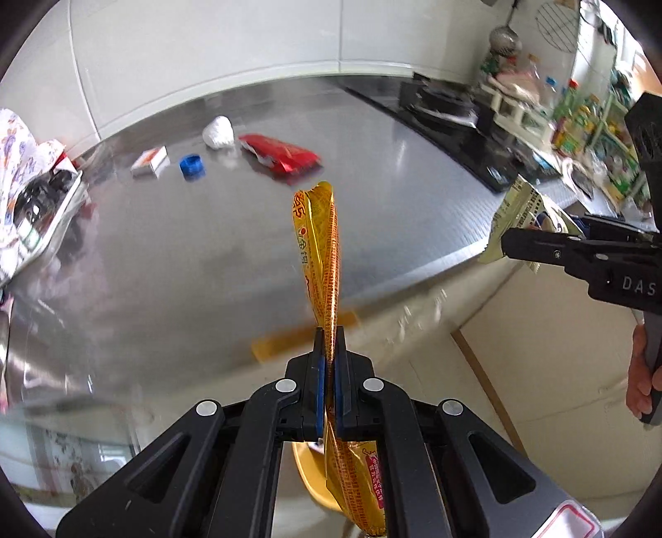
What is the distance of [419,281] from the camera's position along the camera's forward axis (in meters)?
0.202

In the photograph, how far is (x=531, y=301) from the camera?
0.538 meters

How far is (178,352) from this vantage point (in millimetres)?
159

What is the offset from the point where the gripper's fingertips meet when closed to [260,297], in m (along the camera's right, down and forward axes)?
(-0.052, -0.015, 0.058)

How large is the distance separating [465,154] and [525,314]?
52.7cm

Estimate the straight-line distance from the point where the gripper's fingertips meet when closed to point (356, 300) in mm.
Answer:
63

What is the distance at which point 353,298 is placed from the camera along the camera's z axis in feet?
0.621

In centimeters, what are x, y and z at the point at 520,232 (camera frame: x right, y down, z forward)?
(11.2, -2.3, 11.7)

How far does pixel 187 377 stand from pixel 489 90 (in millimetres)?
866

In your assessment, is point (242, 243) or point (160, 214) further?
point (160, 214)

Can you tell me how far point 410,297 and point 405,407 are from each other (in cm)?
15.6

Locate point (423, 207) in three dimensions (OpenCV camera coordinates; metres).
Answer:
(0.101, -0.069, 0.253)

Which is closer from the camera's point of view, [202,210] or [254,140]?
[202,210]

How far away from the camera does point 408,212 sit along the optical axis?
9.71 inches

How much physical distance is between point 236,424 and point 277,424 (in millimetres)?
13

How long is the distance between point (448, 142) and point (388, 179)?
0.182 meters

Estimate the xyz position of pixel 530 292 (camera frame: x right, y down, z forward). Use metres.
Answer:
(0.552, 0.058, 0.538)

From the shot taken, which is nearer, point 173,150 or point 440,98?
point 173,150

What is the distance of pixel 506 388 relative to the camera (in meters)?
0.691

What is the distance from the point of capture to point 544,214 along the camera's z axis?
0.105 meters

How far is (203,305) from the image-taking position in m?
0.182

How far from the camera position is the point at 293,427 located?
0.208 feet

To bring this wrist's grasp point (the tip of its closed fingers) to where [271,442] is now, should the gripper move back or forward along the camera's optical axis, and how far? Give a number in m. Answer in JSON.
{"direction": "back", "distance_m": 0.077}

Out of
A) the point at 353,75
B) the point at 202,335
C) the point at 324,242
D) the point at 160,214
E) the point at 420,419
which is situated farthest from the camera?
the point at 353,75

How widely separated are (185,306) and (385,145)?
12.91 inches

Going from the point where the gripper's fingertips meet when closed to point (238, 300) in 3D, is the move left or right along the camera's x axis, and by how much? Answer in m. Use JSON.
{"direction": "left", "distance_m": 0.069}

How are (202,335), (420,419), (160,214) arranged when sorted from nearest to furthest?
1. (420,419)
2. (202,335)
3. (160,214)
